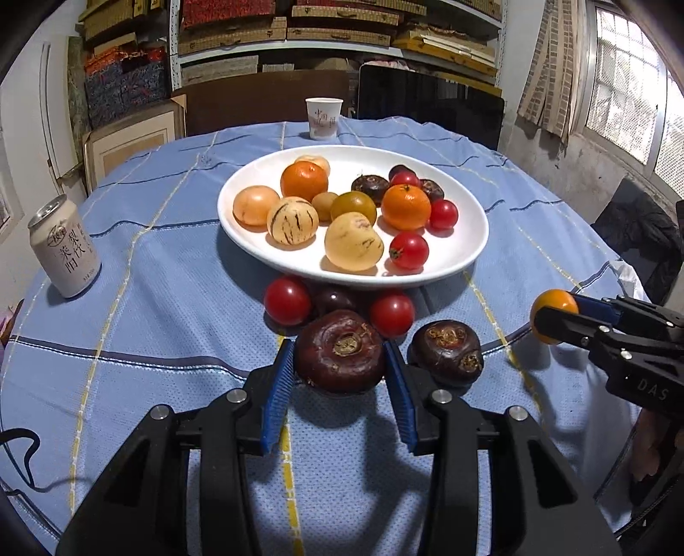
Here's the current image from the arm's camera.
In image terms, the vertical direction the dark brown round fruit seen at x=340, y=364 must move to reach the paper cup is up.
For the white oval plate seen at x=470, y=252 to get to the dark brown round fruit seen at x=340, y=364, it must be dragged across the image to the left.
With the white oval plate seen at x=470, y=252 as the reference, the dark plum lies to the left in the picture.
